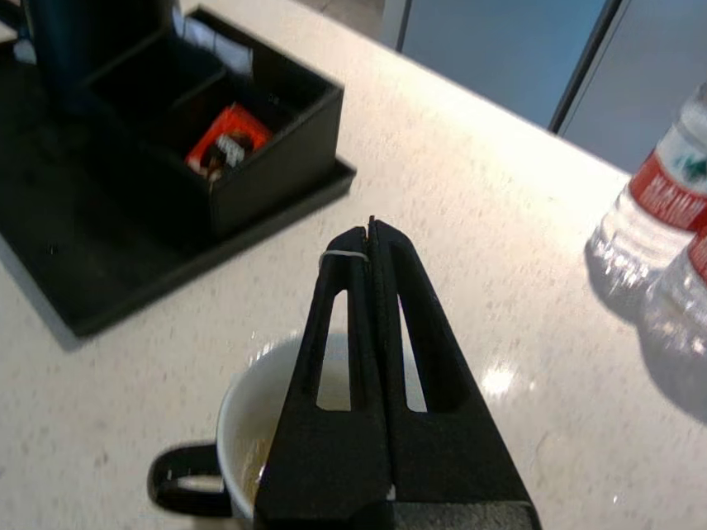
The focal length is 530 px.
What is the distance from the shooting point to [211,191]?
1.069ft

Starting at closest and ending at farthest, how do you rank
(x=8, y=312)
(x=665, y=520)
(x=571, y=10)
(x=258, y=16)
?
1. (x=665, y=520)
2. (x=8, y=312)
3. (x=258, y=16)
4. (x=571, y=10)

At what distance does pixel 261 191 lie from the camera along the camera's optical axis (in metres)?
0.36

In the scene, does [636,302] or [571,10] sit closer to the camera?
[636,302]

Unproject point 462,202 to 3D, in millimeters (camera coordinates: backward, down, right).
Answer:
(-442, -51, 89)

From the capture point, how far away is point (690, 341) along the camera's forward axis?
353 millimetres

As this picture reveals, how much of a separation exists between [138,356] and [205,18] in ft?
0.91

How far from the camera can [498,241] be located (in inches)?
16.37

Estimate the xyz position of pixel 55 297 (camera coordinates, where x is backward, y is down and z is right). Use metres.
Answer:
(-0.315, 0.020, -0.184)

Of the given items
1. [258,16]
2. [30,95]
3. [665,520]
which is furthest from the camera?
[258,16]

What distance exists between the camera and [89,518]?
253mm

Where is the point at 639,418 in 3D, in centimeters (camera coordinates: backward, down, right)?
(-32.7, 9.3, 17.1)

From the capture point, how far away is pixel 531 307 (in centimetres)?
37.6

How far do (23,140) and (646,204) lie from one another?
0.48 metres

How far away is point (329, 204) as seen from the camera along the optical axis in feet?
1.39

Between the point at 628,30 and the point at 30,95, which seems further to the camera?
the point at 628,30

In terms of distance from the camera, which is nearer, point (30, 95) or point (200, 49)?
point (200, 49)

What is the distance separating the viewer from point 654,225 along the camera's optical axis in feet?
1.18

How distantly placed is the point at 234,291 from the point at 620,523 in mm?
260

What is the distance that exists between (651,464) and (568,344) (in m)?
0.08

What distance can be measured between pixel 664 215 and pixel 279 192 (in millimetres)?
257

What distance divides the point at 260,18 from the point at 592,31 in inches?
39.94

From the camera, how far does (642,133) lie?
1411 mm
